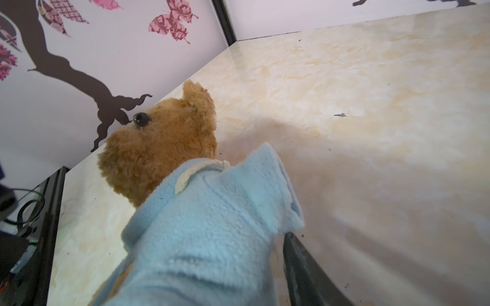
Question: To line the hand up with the blue fleece shirt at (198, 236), how far left or right, and how far up or down in centimetres?
Answer: 1.7 centimetres to the left, 1.7 centimetres up

